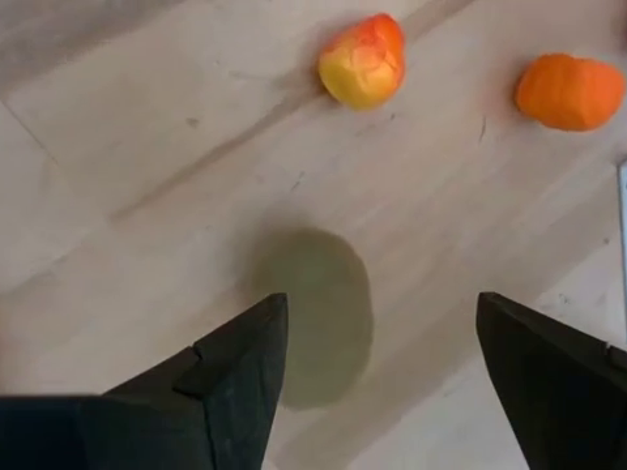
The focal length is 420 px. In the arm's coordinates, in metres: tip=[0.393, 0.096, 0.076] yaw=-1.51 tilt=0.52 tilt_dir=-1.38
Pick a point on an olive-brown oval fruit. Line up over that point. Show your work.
Olive-brown oval fruit: at (318, 315)
Going straight down, the gripper lands at: (274, 234)
Error right in the image: about 0.020 m
Error up in the image: about -0.042 m
Image right, in the arm's axes = (cos(yaw), sin(yaw)) = (cos(-1.51), sin(-1.51)) = (0.061, -0.998)
Image up, in the arm's axes = (-sin(yaw), cos(yaw)) = (0.998, 0.061)
Move = error right * image right + error up * image up = 0.020 * (0.061, -0.998) + (-0.042) * (0.998, 0.061) = (-0.041, -0.023) m
New position = tip + move = (0.393, 0.096) + (-0.041, -0.023) = (0.352, 0.073) m
Length of the move = sqrt((-0.041)^2 + (-0.023)^2) = 0.047 m
Lined up already (within 0.02 m)? 0.047 >= 0.02, so no
